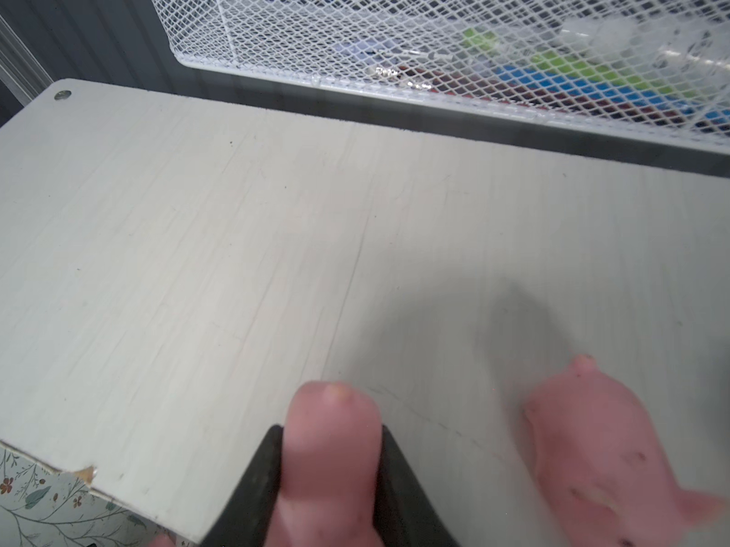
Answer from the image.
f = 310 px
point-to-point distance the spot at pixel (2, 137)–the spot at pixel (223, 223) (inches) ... 7.3
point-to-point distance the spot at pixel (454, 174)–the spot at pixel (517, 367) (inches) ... 3.7
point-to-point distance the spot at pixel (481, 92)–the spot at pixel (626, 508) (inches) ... 7.4
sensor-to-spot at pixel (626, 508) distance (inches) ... 3.3
